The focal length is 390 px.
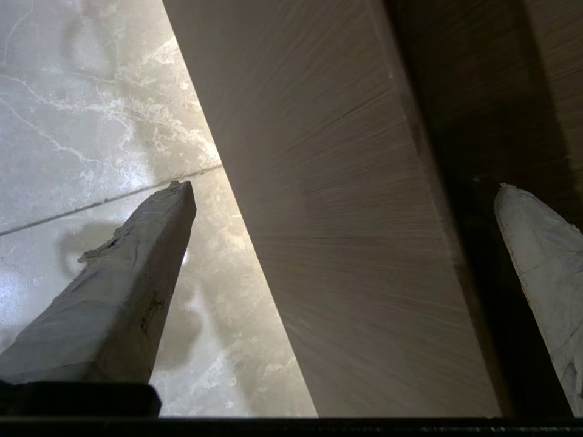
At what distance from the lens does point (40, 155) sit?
482 millimetres

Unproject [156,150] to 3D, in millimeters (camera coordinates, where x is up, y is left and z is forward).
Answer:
(89, 175, 530)

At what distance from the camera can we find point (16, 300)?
462 mm

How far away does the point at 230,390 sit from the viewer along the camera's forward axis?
22.05 inches

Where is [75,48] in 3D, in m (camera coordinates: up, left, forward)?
(0.209, 0.264, 0.501)

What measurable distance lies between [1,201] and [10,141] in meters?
0.070

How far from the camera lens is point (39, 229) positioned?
473 millimetres

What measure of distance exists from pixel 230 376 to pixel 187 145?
0.326 metres

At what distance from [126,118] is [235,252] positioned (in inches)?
8.81

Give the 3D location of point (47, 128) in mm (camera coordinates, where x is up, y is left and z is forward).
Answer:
(106, 289, 486)

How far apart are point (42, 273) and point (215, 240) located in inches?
7.96

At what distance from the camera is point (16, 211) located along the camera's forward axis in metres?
0.470

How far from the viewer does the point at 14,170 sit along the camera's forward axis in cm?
47.2

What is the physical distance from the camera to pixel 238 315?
560 mm

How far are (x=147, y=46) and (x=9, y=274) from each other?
324mm

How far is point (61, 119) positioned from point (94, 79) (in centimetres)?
6.5

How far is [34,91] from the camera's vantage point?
483 millimetres

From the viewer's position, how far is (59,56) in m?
0.494
